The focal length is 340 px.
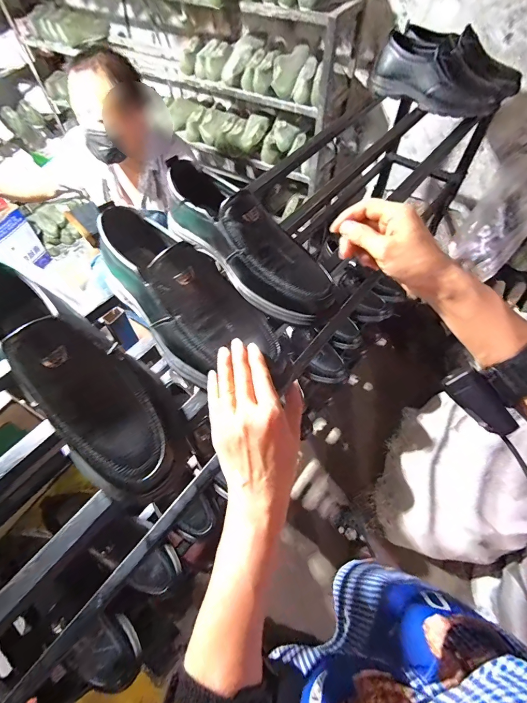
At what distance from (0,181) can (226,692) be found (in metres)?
2.21

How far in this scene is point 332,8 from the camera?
0.94m

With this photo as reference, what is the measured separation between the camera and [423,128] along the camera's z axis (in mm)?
1066

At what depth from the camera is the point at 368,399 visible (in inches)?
60.04

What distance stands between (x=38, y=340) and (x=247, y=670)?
30.3 cm

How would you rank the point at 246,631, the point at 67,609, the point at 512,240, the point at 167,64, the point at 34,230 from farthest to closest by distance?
the point at 34,230, the point at 167,64, the point at 512,240, the point at 67,609, the point at 246,631

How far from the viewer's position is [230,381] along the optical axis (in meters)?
0.32

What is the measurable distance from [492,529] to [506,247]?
0.86m

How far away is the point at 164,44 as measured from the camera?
1424 millimetres

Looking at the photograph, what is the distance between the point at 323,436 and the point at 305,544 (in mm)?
388

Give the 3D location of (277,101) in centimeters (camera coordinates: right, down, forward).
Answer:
(4.6, -80.4, 109.6)

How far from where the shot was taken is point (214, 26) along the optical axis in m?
1.32

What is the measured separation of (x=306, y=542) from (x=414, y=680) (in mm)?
865

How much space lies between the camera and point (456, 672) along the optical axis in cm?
35.6

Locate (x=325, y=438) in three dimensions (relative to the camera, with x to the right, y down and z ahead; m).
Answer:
(0.248, 0.347, 1.353)

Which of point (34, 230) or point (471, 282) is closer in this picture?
point (471, 282)

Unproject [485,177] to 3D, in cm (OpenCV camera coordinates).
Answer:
(71.1, -55.7, 108.9)

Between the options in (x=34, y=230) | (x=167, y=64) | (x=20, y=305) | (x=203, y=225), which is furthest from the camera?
(x=34, y=230)

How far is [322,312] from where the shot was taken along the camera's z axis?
400 mm

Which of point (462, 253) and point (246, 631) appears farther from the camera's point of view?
point (462, 253)

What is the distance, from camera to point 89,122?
888mm

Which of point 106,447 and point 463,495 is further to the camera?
point 463,495

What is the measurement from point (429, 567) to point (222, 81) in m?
1.78
